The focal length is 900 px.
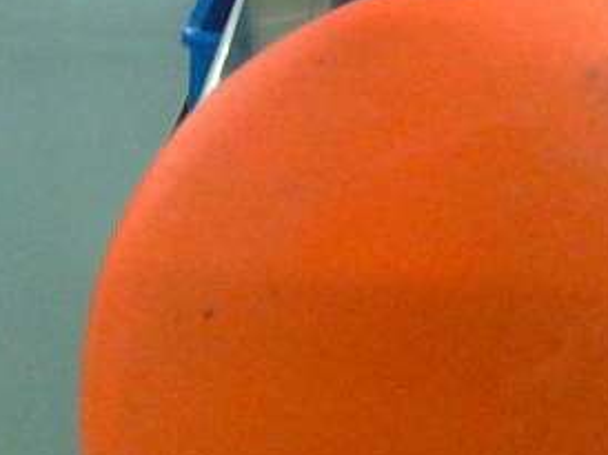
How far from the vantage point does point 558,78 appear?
2.78 inches

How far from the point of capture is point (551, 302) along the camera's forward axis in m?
0.062

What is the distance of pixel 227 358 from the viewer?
0.065m

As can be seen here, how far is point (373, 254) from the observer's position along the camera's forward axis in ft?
0.216

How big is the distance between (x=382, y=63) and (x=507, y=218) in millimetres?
18

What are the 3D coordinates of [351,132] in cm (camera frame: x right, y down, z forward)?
(0.4, -0.8, 7.1)

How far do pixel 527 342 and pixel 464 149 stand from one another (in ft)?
0.051

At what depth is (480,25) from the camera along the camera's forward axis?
0.247 ft

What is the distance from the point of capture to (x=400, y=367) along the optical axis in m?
0.062

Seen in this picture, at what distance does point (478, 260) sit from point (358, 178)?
11 mm

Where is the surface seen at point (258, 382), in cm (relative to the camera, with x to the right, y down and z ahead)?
(-0.3, 1.1, 6.4)

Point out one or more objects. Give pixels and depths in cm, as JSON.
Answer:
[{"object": "orange dome", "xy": [598, 338], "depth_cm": 6.1}]

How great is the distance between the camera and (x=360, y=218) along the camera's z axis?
67 mm

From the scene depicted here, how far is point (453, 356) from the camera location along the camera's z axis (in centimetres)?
6.2
